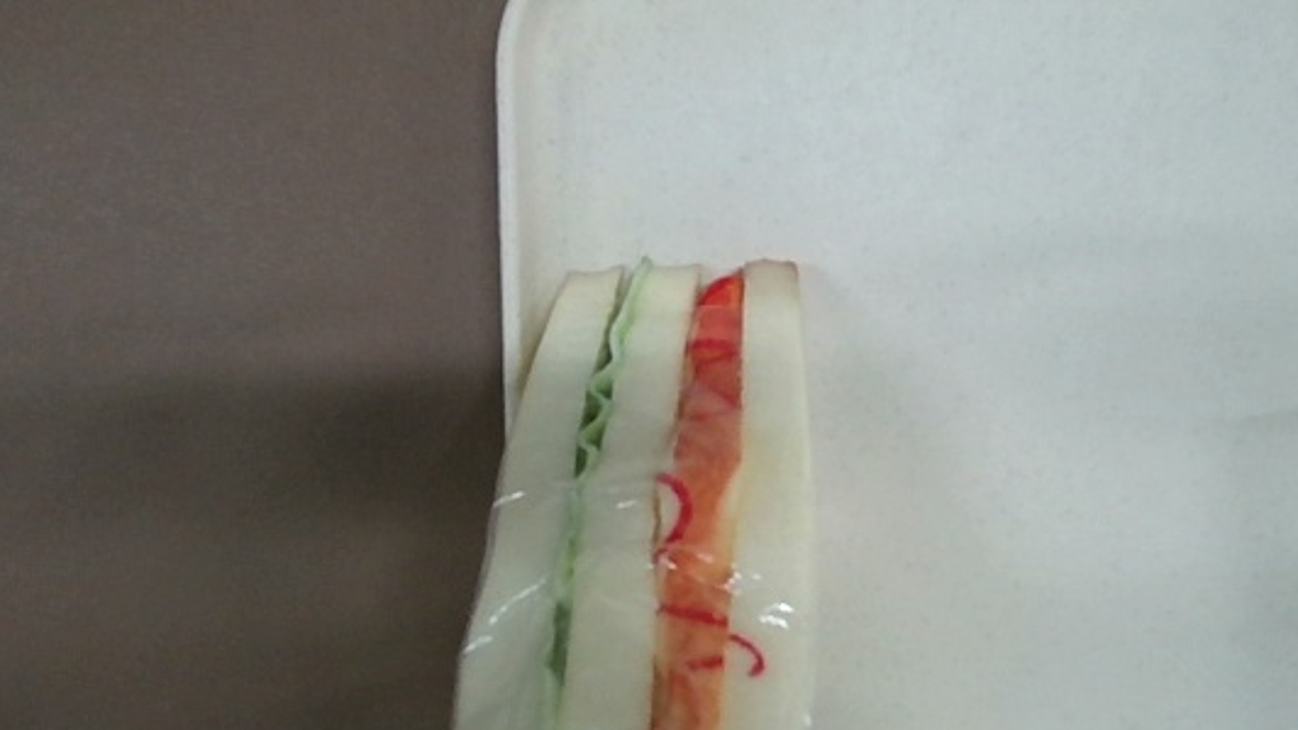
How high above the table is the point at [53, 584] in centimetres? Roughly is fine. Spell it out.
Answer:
zero centimetres
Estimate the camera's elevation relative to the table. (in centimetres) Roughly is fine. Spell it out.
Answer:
twenty centimetres
